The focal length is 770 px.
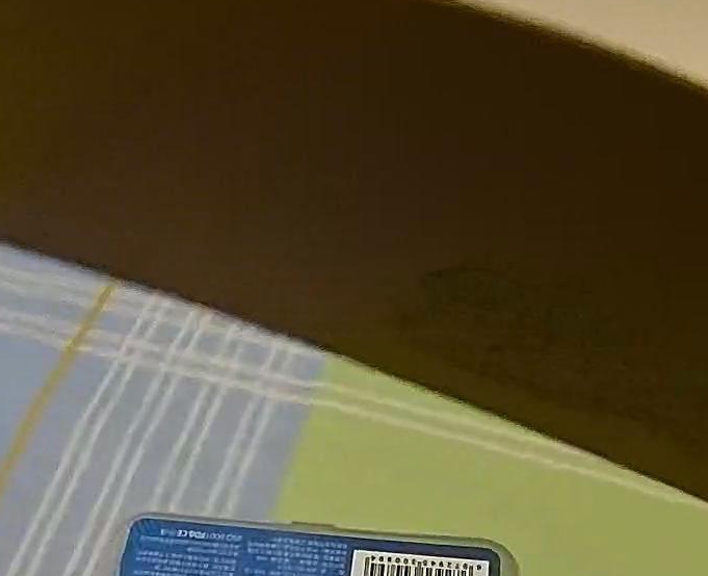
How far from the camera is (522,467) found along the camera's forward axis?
20.8 cm

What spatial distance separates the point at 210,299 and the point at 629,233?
0.419 feet

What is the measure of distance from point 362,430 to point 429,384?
25mm

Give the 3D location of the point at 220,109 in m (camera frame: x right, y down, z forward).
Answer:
(-0.030, -0.043, 0.180)

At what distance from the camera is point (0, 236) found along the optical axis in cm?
25.2

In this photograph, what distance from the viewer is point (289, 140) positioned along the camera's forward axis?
0.588 feet

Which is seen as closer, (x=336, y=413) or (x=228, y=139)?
(x=228, y=139)

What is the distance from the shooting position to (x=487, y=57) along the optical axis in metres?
0.145

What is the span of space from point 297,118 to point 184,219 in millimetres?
55

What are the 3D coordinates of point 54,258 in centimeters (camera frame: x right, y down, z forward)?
(-10.0, -1.3, 25.0)

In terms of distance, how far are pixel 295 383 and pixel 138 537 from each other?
3.76 inches

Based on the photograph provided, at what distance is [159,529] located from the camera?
0.131m

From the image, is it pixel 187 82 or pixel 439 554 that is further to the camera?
pixel 187 82

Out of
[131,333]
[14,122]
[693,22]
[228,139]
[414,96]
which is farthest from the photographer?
[693,22]

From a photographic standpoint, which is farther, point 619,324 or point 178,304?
point 178,304

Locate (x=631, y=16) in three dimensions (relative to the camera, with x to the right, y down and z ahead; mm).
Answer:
(136, -140, 353)

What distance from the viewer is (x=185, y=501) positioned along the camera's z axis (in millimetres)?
192

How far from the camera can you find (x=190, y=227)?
214 mm

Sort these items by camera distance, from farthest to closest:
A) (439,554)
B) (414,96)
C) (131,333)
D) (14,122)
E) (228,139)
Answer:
(131,333) → (14,122) → (228,139) → (414,96) → (439,554)

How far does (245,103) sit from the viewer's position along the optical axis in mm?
175

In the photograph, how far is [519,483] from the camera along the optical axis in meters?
0.204

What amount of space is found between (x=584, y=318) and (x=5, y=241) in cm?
19.1

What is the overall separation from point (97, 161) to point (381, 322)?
0.090 meters
